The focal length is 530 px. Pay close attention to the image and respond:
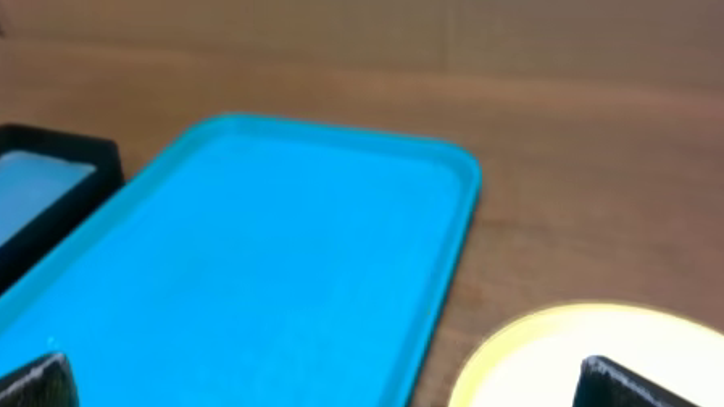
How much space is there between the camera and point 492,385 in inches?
11.19

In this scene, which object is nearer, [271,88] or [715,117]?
[715,117]

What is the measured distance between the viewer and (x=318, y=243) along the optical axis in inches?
15.98

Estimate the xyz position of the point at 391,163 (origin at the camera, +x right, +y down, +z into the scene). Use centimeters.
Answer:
(2.5, -3.6, 47.8)

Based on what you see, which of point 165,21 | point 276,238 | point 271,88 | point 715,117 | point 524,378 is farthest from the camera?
point 165,21

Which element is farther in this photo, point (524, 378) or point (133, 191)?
point (133, 191)

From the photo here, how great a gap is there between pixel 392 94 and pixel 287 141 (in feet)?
0.467

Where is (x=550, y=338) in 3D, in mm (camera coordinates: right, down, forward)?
(105, 75, 302)

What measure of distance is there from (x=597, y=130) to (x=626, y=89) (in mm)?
92

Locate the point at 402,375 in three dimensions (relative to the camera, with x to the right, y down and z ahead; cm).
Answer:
(2.3, 10.0, 31.0)

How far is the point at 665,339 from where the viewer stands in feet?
0.975

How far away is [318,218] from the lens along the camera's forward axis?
42.6 cm

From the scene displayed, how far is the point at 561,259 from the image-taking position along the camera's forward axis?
1.245ft

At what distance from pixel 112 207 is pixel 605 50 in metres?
0.508

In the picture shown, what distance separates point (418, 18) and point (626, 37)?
21.5 centimetres

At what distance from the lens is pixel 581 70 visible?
22.57 inches

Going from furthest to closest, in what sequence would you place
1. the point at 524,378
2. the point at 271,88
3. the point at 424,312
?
the point at 271,88 → the point at 424,312 → the point at 524,378

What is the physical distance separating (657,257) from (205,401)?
0.313 meters

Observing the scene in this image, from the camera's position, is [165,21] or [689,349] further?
[165,21]

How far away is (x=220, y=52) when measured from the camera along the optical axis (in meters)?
0.732

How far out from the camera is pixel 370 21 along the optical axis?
0.625 m

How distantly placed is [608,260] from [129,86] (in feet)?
1.953

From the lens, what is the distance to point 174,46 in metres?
0.761
